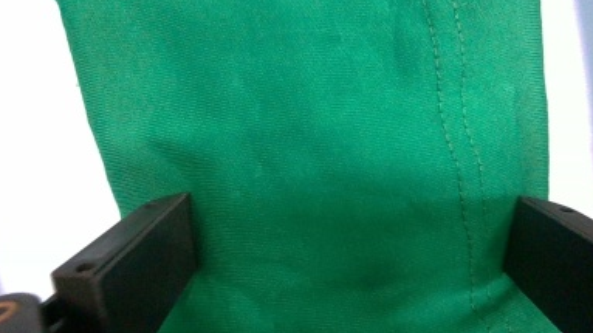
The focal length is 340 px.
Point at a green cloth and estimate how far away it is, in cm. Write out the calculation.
Location: (321, 140)
Opposite edges: (109, 179), (547, 179)
Apparent size = 547 − 109 = 438 px
Actual size ≈ 11.0 cm
Distance = focal length × actual size ÷ apparent size = 340 × 11.0 ÷ 438 = 8.5 cm
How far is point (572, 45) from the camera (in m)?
0.10
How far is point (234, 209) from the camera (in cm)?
8.3
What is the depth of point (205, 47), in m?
0.08
